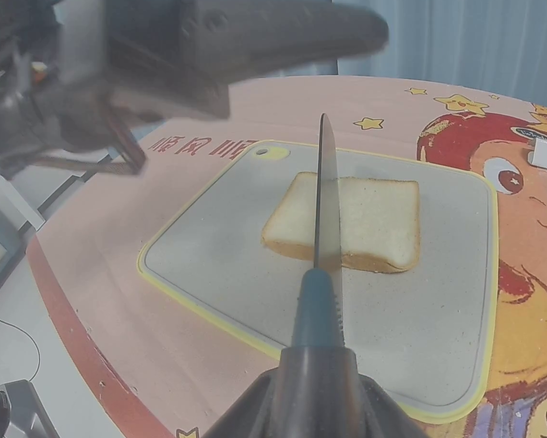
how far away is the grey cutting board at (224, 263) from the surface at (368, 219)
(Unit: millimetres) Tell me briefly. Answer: Best guess: 105 millimetres.
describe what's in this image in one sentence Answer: A gripper holds a knife with a blue-green handle over a slice of bread on a yellow-edged cutting board, on a table with a pink cartoon-print cover.
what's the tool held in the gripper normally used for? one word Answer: Cutting
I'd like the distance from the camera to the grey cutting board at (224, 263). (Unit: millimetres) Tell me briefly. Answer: Somewhere near 180 millimetres.
